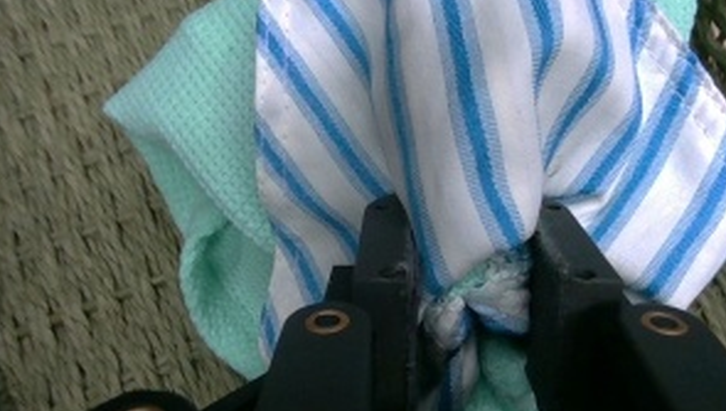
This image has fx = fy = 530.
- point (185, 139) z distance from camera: 115mm
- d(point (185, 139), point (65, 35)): 125mm
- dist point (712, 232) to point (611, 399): 44mm
